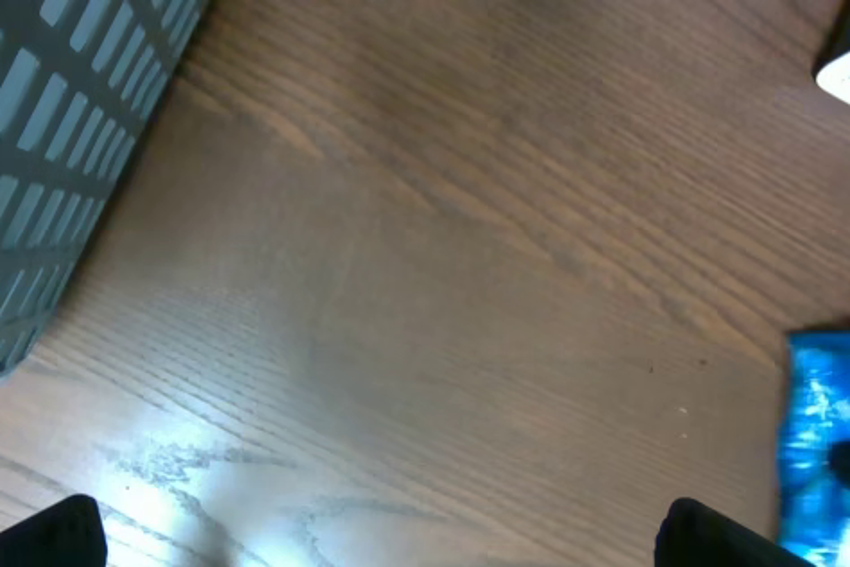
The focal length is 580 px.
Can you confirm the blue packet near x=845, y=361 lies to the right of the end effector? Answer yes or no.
yes
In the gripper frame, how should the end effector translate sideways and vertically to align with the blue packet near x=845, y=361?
right 32.3 cm; down 12.6 cm
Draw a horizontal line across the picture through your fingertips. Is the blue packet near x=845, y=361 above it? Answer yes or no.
yes
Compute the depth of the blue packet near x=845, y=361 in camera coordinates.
39.8 cm
